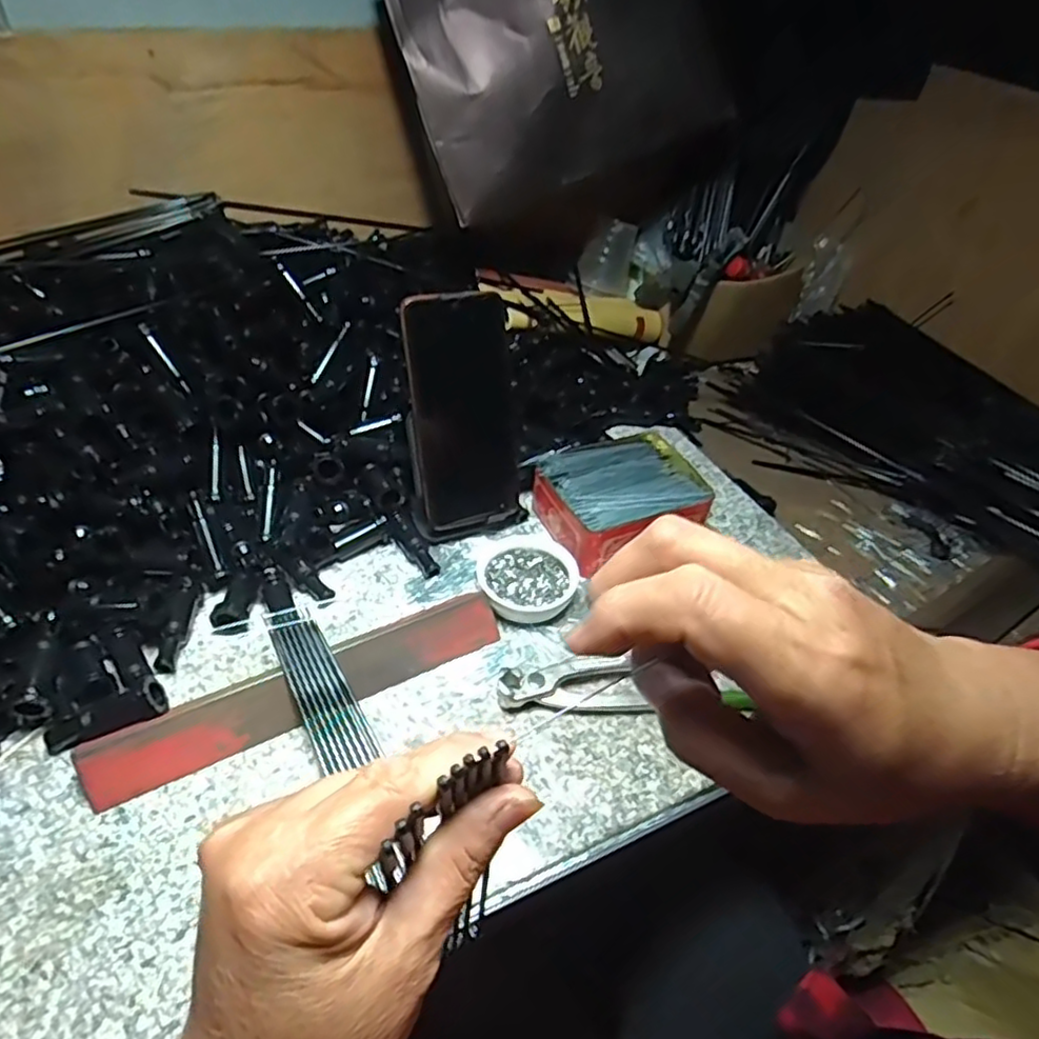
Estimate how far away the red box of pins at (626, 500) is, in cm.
57.0
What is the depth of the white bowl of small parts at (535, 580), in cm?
51.5
